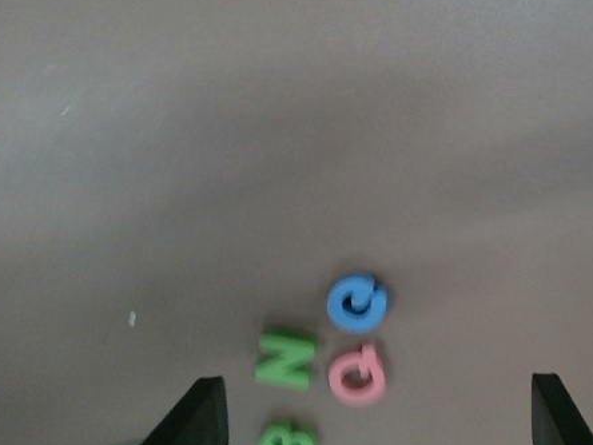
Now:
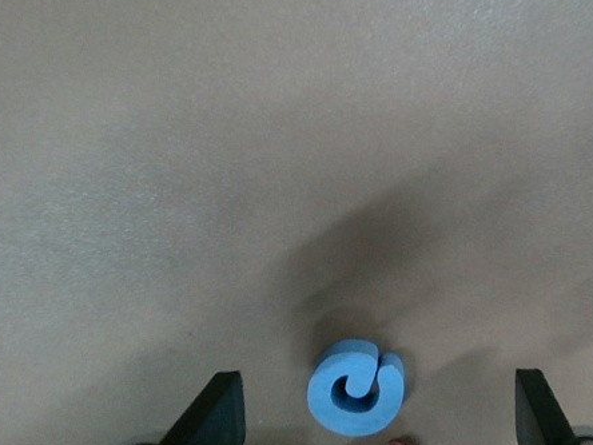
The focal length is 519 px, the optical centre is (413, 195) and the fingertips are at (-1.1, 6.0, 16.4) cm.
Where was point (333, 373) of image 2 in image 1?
[344, 288]
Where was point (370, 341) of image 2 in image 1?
[369, 275]
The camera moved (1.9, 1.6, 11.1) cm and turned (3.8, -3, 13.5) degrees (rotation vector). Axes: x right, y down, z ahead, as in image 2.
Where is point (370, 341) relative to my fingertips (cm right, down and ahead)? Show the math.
Match in image 1: (369, 275)
Lens distortion: small
Corrected for the turn = (369, 275) rotated by (-3.8, 3, -13.5) degrees = (420, 315)
Shift in x = 420 - 370 = 50 px
Pixels from centre = 420 - 413 = 7 px
Depth = (focal length * move right - pixels from centre * move ahead) / shift = (519 * 1.9 - 7 * 11.1) / 50 = (986.1 - 77.7) / 50 = 908.4 / 50 = 18.2 cm
Right of the camera = (x - centre x) * depth / focal length = (370 - 413) * 18.2 / 519 = -1.5 cm
Down from the camera = (y - centre y) * depth / focal length = (341 - 195) * 18.2 / 519 = 5.1 cm
Offset = (right, down, depth) - fingertips = (-1.5, 5.1, 18.2) - (-1.1, 6.0, 16.4) = (-0.4, -0.9, 1.8) cm
Would closing now pinch that exact spot? no
